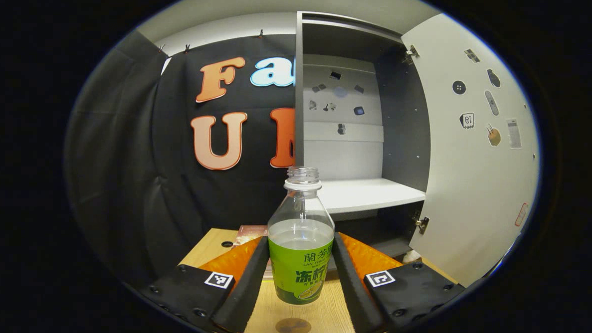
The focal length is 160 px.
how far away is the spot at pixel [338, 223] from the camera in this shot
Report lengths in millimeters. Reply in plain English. The spot at pixel [338, 223] sits about 574mm away.
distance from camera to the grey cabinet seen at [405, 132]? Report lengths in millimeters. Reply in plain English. Roughly 429mm.
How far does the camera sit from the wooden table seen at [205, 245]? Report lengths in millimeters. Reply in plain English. Depth: 575mm.
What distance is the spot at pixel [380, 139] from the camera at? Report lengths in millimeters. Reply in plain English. That's 566mm.
